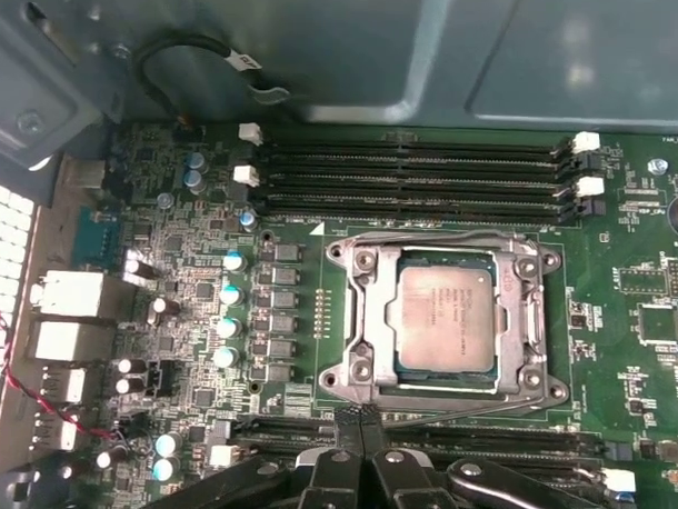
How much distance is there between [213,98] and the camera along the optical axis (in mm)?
195

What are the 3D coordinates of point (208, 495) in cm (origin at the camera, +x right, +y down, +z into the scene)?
(-2.8, 5.2, 9.5)

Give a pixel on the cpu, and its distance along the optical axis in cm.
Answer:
(446, 319), 18.3 cm

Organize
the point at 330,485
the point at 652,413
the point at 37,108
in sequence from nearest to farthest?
the point at 330,485 → the point at 37,108 → the point at 652,413

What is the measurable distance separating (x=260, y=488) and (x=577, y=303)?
0.509 feet

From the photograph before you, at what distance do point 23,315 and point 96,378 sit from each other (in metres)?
0.039

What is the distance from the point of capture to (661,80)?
17.3 cm

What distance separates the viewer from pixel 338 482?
96mm

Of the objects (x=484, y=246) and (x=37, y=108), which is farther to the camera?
(x=484, y=246)

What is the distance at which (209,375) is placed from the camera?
188 millimetres

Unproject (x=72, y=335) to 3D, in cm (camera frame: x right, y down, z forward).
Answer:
(-10.2, 3.1, 16.5)

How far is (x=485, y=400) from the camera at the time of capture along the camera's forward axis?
0.181 metres

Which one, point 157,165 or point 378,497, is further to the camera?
point 157,165

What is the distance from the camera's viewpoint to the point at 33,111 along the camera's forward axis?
14.0cm

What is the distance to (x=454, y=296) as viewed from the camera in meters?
0.185

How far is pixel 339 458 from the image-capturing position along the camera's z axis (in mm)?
110

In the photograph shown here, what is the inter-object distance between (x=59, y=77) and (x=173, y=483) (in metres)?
0.159

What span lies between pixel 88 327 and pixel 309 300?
0.294ft

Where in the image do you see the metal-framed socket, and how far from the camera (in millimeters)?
[360,319], 187 millimeters
